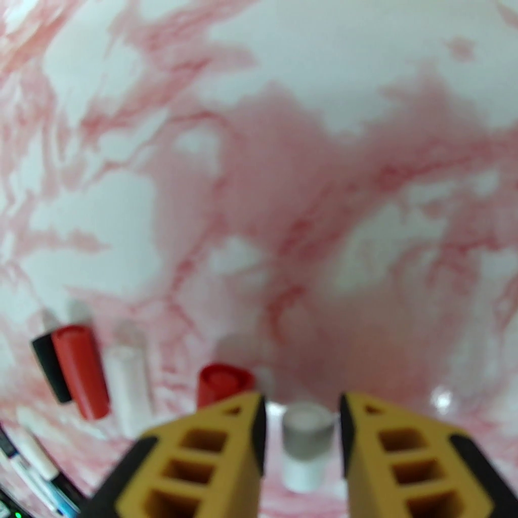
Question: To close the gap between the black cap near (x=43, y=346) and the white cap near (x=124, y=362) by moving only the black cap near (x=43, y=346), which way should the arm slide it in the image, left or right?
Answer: right

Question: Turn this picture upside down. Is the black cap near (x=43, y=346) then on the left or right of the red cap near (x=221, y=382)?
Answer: right

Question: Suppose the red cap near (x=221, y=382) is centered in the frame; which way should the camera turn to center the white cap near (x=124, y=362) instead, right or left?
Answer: left

